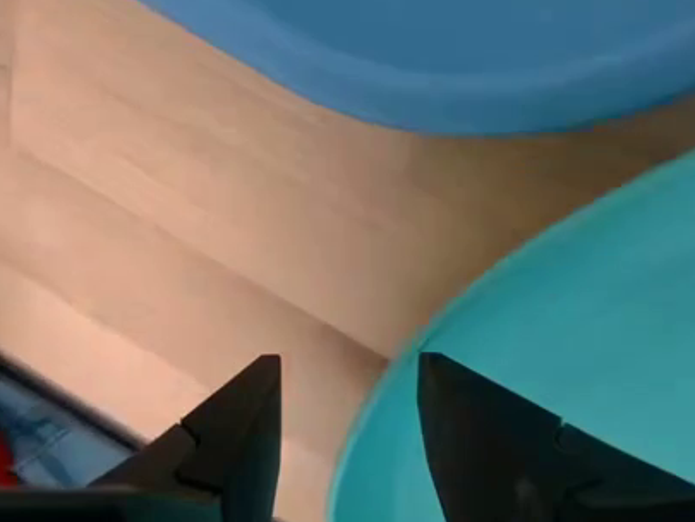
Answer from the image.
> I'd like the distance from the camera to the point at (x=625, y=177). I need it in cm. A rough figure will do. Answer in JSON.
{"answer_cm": 11}
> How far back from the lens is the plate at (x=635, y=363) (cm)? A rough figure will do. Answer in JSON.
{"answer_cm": 12}
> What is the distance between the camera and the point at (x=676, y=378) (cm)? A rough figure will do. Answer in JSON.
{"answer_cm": 12}
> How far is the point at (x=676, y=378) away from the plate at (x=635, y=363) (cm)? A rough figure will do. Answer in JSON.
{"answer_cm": 1}
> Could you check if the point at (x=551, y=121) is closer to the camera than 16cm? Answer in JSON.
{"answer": true}
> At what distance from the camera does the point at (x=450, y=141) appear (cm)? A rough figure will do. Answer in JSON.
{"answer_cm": 12}
